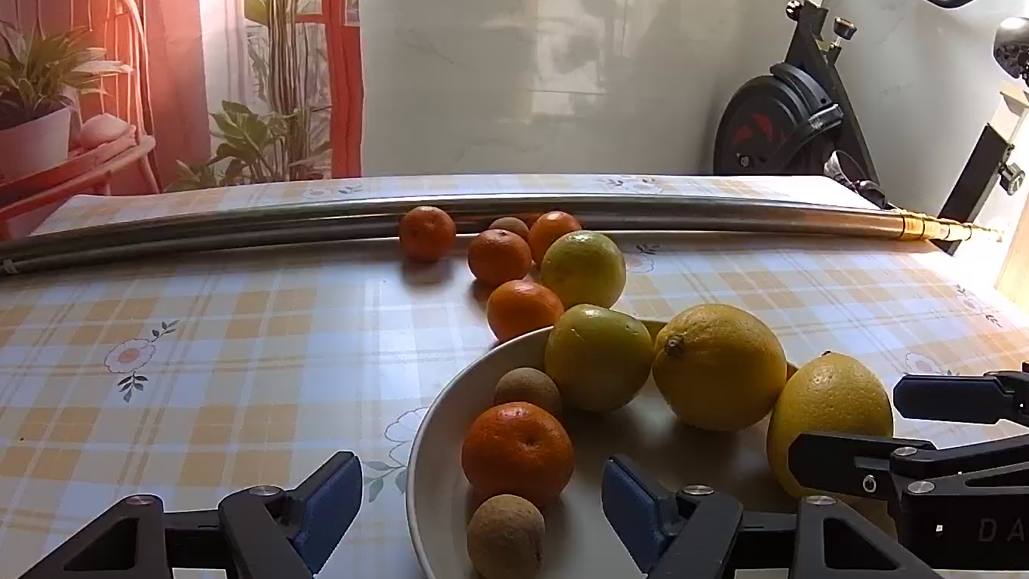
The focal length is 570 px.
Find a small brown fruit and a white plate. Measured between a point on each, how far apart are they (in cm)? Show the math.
Small brown fruit: pixel (504, 540), depth: about 16.3 cm
White plate: pixel (588, 577), depth: about 17.5 cm
Gap in the image plane: about 3.5 cm
Depth gap = 17.5 - 16.3 = 1.2 cm
Distance = sqrt(gap in the image plane^2 + depth gap^2) = sqrt(3.5^2 + 1.2^2) = 3.7 cm
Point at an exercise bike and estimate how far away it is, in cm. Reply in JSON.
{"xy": [793, 121], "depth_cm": 109.7}
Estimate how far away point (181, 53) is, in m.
0.761
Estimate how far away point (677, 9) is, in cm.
129.3
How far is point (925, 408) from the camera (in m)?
0.174
